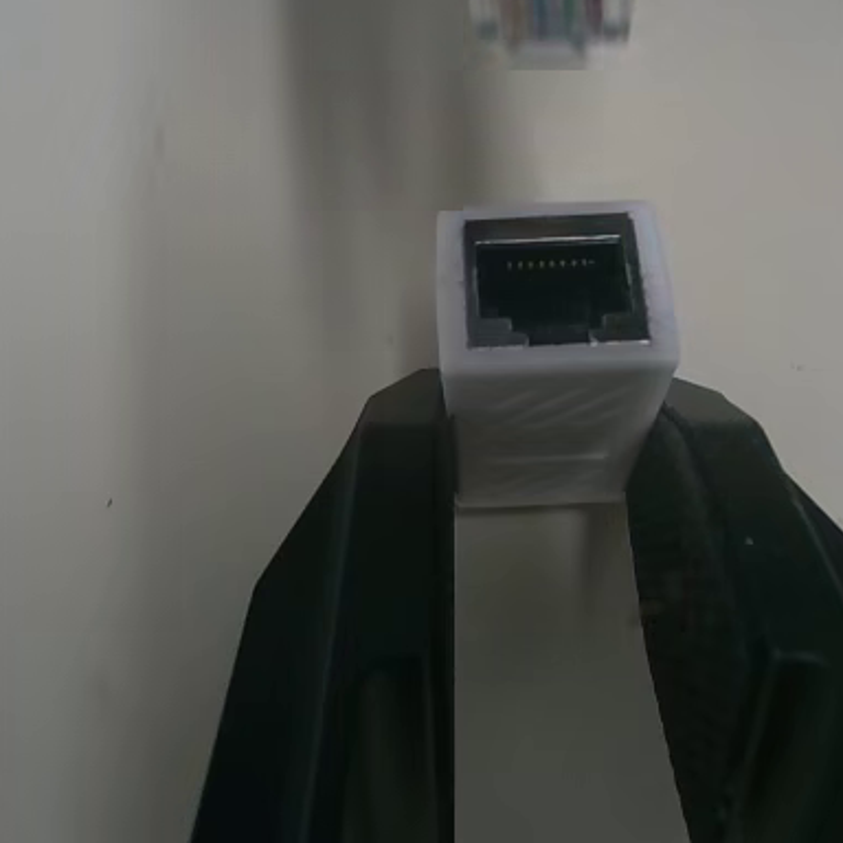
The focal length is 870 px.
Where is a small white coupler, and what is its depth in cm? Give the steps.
Location: (552, 341)
Endpoints: (439, 359), (676, 350)
Size in the image = sqrt((676 - 439)^2 + (359 - 350)^2) = 237 px
True size ≈ 2.1 cm
Depth = focal length * true size / size in the image = 870 * 2.1 / 237 = 7.7 cm
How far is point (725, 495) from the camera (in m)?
0.07
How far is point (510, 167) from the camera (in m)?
0.12
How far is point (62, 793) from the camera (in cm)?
9.2
